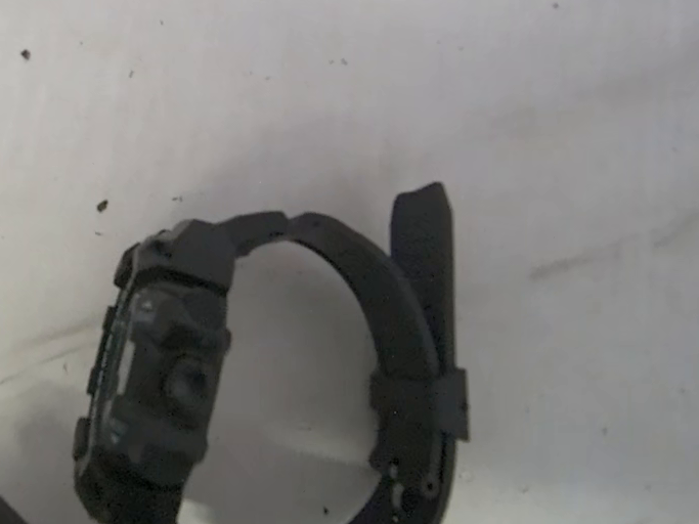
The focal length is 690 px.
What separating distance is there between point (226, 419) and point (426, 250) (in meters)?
0.06

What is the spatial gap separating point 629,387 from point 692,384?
0.042ft

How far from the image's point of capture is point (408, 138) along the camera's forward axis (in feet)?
0.59

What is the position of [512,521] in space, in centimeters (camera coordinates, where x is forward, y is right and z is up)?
(17.3, 3.1, -5.1)

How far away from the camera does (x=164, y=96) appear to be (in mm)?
168

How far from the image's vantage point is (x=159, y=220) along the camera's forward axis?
164 mm

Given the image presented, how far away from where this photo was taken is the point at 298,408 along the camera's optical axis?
6.54 inches

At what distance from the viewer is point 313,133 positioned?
17.5 centimetres

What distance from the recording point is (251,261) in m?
0.17

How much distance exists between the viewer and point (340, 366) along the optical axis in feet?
0.56

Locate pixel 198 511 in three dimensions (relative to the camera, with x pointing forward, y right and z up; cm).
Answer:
(15.9, -3.5, -5.2)

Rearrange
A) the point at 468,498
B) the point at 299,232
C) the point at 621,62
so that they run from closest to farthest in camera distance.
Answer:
the point at 299,232
the point at 468,498
the point at 621,62

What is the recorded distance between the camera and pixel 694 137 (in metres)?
0.19

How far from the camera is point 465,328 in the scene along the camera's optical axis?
17.6 centimetres

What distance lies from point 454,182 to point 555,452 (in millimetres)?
59

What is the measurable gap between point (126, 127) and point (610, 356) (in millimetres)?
120

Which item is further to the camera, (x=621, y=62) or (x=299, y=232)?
(x=621, y=62)

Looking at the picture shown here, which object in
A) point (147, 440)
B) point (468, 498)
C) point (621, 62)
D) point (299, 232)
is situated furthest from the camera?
point (621, 62)

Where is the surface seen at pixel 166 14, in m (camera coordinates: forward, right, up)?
(0.171, -0.046, 0.060)

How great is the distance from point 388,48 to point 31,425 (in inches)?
4.82

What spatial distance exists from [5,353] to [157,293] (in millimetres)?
62

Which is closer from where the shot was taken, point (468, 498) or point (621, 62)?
point (468, 498)

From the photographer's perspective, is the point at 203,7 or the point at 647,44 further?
the point at 647,44
